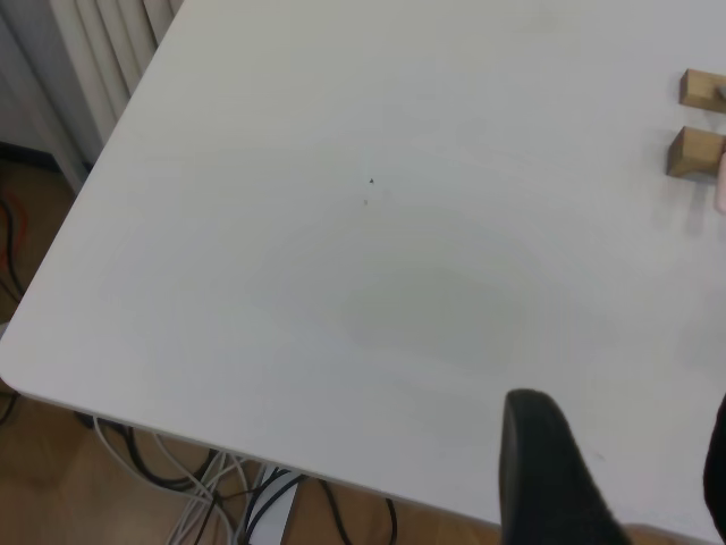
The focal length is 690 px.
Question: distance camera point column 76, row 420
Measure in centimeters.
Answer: 139.9

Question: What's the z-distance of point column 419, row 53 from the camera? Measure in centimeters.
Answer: 61.8

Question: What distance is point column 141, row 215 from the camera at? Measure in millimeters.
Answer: 537

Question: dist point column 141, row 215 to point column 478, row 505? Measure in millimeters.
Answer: 326

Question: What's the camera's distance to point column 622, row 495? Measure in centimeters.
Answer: 44.6

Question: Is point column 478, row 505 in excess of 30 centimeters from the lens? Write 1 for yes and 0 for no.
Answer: 1

